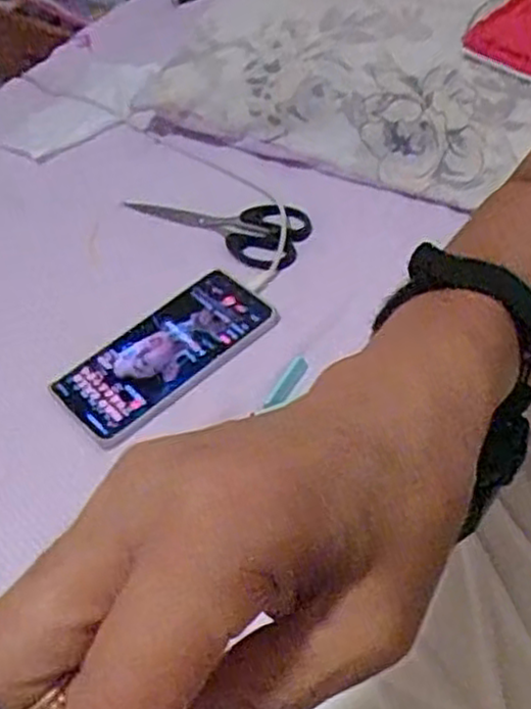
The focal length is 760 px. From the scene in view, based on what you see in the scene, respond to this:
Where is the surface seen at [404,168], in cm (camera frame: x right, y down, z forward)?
(11.8, -15.6, 65.3)

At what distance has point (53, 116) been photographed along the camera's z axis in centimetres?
84.6

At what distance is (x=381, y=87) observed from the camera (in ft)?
2.168

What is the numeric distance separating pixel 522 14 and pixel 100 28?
632 millimetres

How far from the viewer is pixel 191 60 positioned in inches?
29.60

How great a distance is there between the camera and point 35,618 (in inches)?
5.54

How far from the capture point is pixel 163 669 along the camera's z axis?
13.1cm

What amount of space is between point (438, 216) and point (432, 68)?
0.425 feet

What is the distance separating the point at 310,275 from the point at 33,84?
50.6cm

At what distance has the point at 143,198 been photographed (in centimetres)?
71.8

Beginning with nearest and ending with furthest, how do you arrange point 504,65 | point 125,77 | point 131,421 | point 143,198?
1. point 131,421
2. point 504,65
3. point 143,198
4. point 125,77

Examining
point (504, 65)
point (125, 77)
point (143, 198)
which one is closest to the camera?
point (504, 65)

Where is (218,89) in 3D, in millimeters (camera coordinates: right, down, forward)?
(-43, -243, 732)

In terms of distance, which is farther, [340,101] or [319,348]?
[340,101]

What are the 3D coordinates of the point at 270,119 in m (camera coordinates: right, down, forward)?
(0.005, -0.211, 0.709)

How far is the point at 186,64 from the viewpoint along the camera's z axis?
2.469ft

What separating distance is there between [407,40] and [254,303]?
0.922 ft

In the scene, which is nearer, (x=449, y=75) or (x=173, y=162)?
(x=449, y=75)

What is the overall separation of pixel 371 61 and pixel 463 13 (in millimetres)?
97

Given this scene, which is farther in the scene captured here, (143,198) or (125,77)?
(125,77)

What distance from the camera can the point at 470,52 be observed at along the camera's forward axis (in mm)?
651

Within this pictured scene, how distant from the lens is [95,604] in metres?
0.143

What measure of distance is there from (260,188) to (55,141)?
0.827 ft
